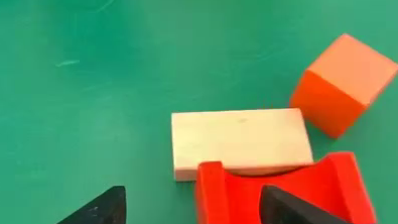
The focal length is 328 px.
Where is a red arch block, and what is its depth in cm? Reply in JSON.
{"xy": [245, 213], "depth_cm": 13.1}
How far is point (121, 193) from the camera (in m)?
0.10
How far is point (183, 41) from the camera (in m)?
0.19
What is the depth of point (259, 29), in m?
0.19
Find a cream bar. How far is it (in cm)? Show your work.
Pixel: (241, 142)
Edges: (172, 147), (309, 140)
Span in the image = sqrt((309 - 172)**2 + (147 - 140)**2) = 137 px
Actual span ~ 5.9 cm
Distance = focal length * actual span / span in the image = 328 * 5.9 / 137 = 14.1 cm
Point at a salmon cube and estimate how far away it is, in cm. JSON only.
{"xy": [342, 85], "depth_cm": 13.7}
